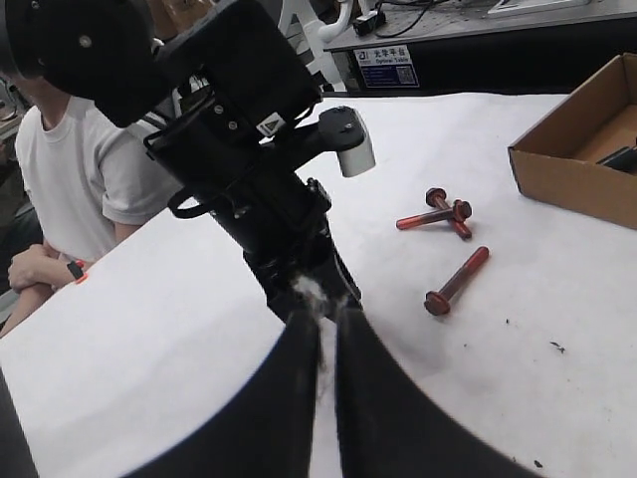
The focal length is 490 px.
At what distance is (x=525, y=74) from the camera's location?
60.3 centimetres

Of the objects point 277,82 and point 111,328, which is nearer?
point 277,82

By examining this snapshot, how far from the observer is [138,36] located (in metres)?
0.240

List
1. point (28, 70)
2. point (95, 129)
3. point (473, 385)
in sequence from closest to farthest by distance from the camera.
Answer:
point (28, 70) < point (473, 385) < point (95, 129)

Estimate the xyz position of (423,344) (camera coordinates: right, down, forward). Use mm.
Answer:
(71, 90, 348)

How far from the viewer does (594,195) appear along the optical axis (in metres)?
0.357

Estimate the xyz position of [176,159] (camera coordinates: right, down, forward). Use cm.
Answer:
(-7.9, -3.1, 26.1)

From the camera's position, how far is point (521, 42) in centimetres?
58.2

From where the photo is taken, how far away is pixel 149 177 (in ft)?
2.683

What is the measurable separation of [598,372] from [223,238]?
1.417 ft

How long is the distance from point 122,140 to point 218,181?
594 mm

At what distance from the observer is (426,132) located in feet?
1.911

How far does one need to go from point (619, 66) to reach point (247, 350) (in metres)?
0.415

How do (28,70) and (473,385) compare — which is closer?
(28,70)

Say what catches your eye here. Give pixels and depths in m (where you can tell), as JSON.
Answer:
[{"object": "cardboard box", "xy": [572, 179], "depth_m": 0.365}, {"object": "seated person", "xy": [70, 169]}]

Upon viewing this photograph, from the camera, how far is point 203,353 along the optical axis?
1.470 ft

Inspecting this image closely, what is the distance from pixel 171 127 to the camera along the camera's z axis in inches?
10.16

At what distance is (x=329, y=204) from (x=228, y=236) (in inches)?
11.97
